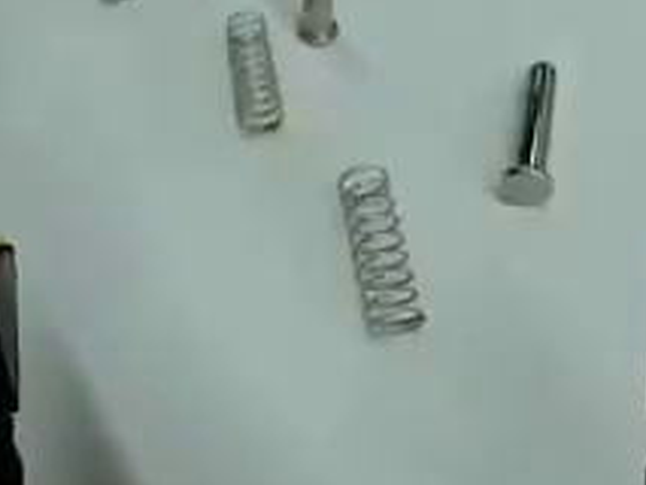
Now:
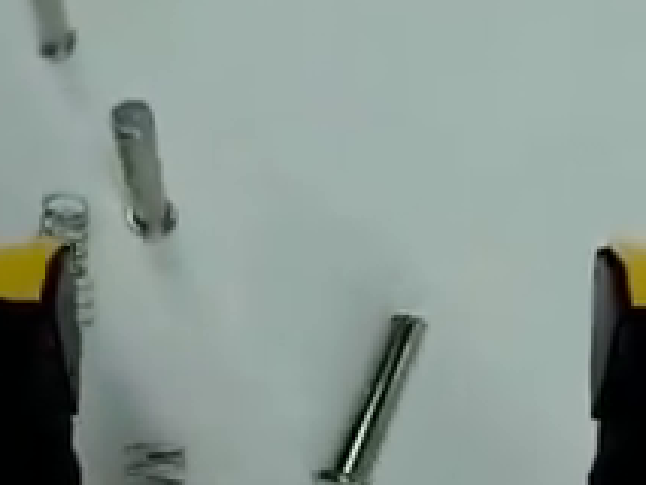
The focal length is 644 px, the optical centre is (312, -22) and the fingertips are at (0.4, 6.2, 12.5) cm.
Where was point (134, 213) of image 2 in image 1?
[300, 29]
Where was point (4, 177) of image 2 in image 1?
[171, 33]
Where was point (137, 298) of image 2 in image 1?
[311, 94]
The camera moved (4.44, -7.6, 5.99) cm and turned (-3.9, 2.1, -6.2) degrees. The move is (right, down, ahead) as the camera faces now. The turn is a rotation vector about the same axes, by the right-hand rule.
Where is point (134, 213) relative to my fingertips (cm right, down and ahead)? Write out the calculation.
Same point in image 1: (300, 29)
Lens distortion: too large to triangulate
Estimated depth ~ 19.1 cm
Right of the camera ~ -5.7 cm
Down from the camera ~ 7.5 cm
From the fingertips = (right, down, depth) - fingertips = (-5.7, 7.5, 19.1) - (0.4, 6.2, 12.5) = (-6.1, 1.3, 6.6) cm
Would closing now pinch that exact spot? no
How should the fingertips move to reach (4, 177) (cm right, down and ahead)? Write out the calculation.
Same point in image 1: (171, 33)
Lens distortion: too large to triangulate
Estimated depth ~ 20.4 cm
Right of the camera ~ -11.0 cm
Down from the camera ~ 7.1 cm
From the fingertips = (right, down, depth) - fingertips = (-11.0, 7.1, 20.4) - (0.4, 6.2, 12.5) = (-11.4, 0.9, 7.9) cm
Would closing now pinch that exact spot? no
